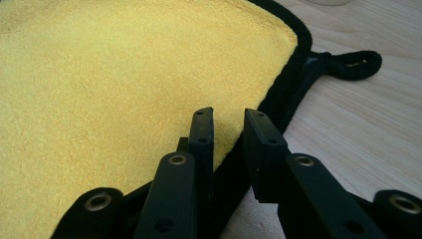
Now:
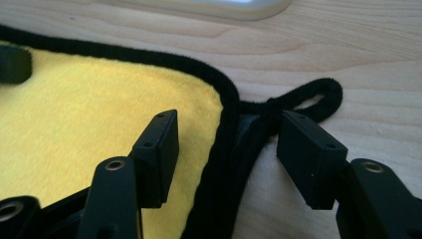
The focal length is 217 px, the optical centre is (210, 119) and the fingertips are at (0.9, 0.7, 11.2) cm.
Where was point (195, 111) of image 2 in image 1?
[272, 42]
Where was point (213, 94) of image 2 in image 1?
[291, 34]
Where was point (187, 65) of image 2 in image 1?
[275, 8]
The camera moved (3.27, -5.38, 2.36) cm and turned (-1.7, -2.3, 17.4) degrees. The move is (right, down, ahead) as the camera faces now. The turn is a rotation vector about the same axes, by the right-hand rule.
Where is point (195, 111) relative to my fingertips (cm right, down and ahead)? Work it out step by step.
Same point in image 1: (272, 42)
Lens distortion: small
Corrected for the turn = (272, 42) rotated by (1.7, 2.3, -17.4) degrees = (255, 17)
Shift in y = 17 − 111 = -94 px
Pixels from centre = 17 − 119 = -102 px
Depth = (focal length × move down − pixels from centre × move ahead) ÷ shift = (217 × (-5.38) − (-102) × 2.36) ÷ (-94) = (-1167.46 − (-240.72)) ÷ (-94) = -926.74 ÷ (-94) = 9.9 cm
Right of the camera = (x − centre x) × depth ÷ focal length = (195 − 210) × 9.9 ÷ 217 = -0.7 cm
Down from the camera = (y − centre y) × depth ÷ focal length = (111 − 119) × 9.9 ÷ 217 = -0.4 cm
From the fingertips = (right, down, depth) − fingertips = (-0.7, -0.4, 9.9) − (0.9, 0.7, 11.2) = (-1.6, -1.1, -1.3) cm
Between the fingers? maybe
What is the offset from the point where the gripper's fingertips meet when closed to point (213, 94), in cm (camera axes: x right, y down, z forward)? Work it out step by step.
Same point in image 1: (291, 34)
Lens distortion: small
Corrected for the turn = (291, 34) rotated by (1.7, 2.3, -17.4) degrees = (271, 3)
Shift in y = 3 − 94 = -91 px
Pixels from centre = 3 − 119 = -116 px
Depth = (focal length × move down − pixels from centre × move ahead) ÷ shift = (217 × (-5.38) − (-116) × 2.36) ÷ (-91) = (-1167.46 − (-273.76)) ÷ (-91) = -893.7 ÷ (-91) = 9.8 cm
Right of the camera = (x − centre x) × depth ÷ focal length = (213 − 210) × 9.8 ÷ 217 = 0.1 cm
Down from the camera = (y − centre y) × depth ÷ focal length = (94 − 119) × 9.8 ÷ 217 = -1.1 cm
From the fingertips = (right, down, depth) − fingertips = (0.1, -1.1, 9.8) − (0.9, 0.7, 11.2) = (-0.8, -1.8, -1.4) cm
Between the fingers? no
